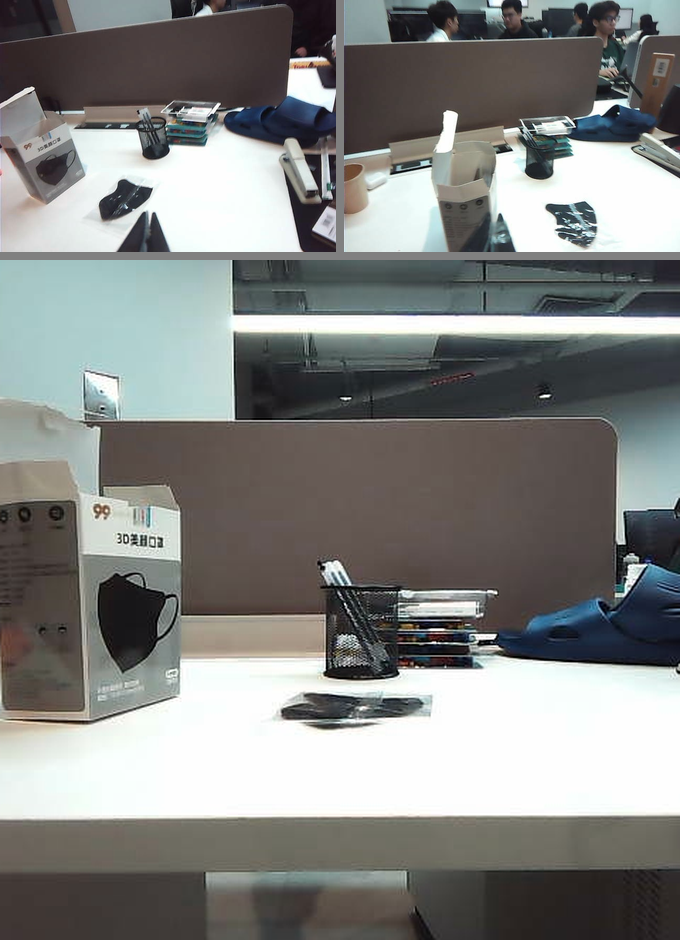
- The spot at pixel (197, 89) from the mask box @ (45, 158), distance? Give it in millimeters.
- ~540 millimetres
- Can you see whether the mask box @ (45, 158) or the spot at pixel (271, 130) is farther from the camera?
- the spot at pixel (271, 130)
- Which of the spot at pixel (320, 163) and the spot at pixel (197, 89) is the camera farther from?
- the spot at pixel (197, 89)
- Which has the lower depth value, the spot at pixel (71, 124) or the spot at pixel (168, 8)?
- the spot at pixel (71, 124)
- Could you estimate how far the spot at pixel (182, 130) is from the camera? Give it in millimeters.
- ~743 millimetres
